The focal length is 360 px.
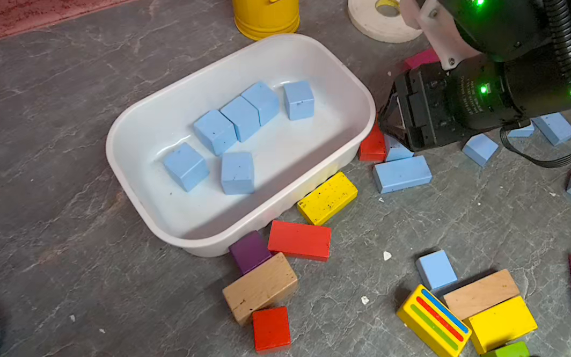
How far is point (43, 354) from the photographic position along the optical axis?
338 millimetres

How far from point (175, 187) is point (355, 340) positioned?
0.766 ft

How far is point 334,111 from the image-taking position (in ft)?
1.437

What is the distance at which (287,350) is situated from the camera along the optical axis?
12.84 inches

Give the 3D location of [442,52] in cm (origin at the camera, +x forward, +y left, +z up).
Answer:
(28.9, -13.4, 10.0)

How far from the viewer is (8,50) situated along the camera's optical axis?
19.81 inches

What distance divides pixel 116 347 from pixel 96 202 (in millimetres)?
137

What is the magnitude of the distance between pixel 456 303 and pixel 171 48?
447 millimetres

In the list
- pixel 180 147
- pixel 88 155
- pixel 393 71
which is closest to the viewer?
pixel 180 147

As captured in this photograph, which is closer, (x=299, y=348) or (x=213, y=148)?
(x=299, y=348)

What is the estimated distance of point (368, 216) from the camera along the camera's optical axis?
1.251 feet

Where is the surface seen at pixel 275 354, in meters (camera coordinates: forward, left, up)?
(0.325, 0.006, -0.144)

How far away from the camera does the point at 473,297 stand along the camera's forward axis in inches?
12.70

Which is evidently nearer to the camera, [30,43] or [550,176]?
[550,176]

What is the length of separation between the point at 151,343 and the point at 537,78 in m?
0.360

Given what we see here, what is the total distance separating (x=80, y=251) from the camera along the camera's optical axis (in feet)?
1.241

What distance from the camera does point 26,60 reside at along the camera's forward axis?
0.495 meters

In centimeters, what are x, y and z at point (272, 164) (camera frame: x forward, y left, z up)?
(41.3, 1.1, 1.5)

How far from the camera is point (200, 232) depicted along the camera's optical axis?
379 mm

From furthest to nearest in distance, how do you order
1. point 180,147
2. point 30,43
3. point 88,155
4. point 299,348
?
point 30,43
point 88,155
point 180,147
point 299,348

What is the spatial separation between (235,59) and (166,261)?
0.680 ft

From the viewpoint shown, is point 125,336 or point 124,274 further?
point 124,274

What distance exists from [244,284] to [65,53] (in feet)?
1.232
